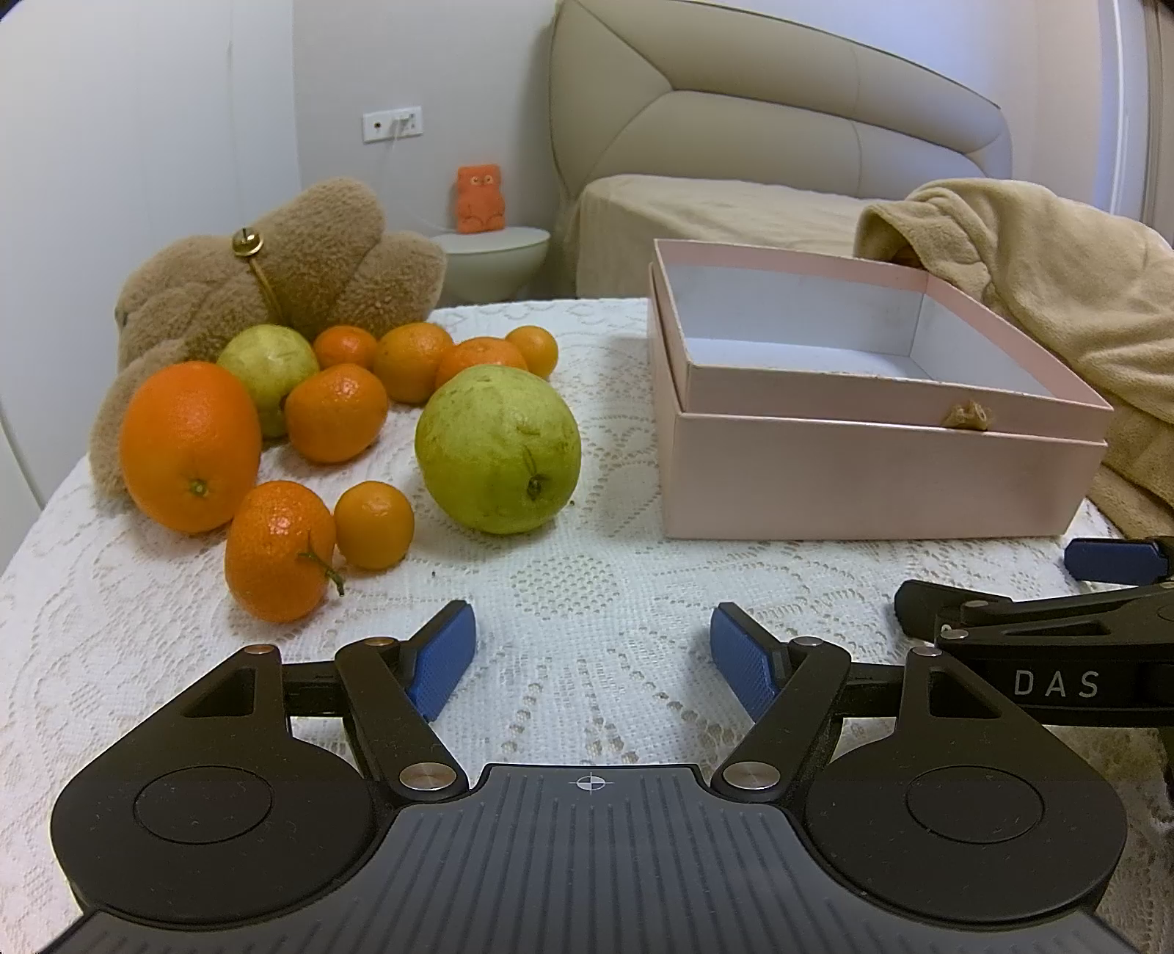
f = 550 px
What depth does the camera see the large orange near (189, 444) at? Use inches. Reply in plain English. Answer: The distance between the lens and the large orange near (189, 444) is 6.5 inches.
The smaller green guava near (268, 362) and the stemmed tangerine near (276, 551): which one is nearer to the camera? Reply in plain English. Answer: In the comparison between the smaller green guava near (268, 362) and the stemmed tangerine near (276, 551), the closer to the camera is the stemmed tangerine.
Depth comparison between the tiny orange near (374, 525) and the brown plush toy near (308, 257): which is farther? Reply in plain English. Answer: Depth comparison of the tiny orange near (374, 525) and the brown plush toy near (308, 257): the farther is the brown plush toy.
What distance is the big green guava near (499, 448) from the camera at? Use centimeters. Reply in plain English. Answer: Seen from the camera, the big green guava near (499, 448) lies at a depth of 16.8 centimeters.
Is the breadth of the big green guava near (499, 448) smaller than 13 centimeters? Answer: Yes
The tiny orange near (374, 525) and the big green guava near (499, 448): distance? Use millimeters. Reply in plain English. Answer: From the tiny orange near (374, 525) to the big green guava near (499, 448) it is 51 millimeters.
